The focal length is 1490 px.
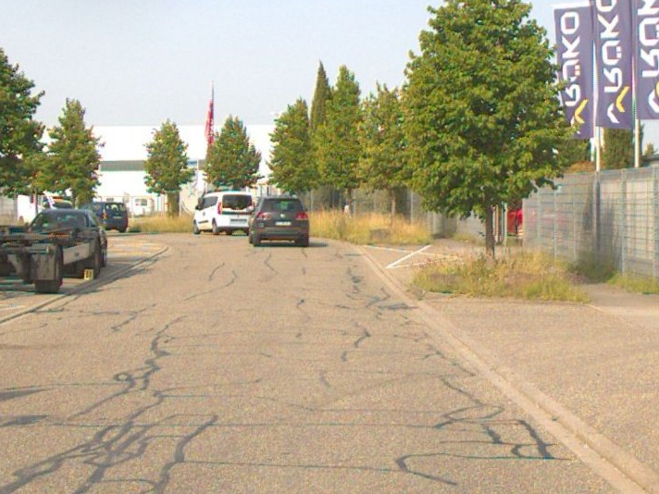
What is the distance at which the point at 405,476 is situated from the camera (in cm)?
894

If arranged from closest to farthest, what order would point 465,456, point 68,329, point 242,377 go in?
point 465,456
point 242,377
point 68,329

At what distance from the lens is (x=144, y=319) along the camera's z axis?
21829mm

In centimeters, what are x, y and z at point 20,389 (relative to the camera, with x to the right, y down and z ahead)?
(-279, 124, 1361)

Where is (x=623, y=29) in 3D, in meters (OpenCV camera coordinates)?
(6.18, -4.36, 31.29)

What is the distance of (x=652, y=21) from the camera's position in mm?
27410

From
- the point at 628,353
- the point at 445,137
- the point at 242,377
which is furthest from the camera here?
the point at 445,137

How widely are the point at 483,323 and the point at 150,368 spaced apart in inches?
255

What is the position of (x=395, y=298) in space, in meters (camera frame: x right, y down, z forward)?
(1.19, 0.87, 26.66)

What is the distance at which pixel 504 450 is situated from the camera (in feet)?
32.8

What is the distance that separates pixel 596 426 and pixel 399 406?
196cm

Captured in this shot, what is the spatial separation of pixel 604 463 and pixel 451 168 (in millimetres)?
16957

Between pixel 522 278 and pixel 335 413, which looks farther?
pixel 522 278

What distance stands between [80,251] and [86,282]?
2.14 ft

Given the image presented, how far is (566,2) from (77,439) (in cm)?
2665

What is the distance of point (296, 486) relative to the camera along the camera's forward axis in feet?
28.2

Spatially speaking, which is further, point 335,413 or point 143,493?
point 335,413

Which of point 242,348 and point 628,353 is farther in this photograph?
point 242,348

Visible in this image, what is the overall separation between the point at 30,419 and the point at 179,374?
323 cm

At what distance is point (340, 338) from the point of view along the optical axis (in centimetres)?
1865

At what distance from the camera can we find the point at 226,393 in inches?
511

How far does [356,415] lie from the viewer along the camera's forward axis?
11.6m

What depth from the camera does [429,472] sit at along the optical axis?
9.08 m
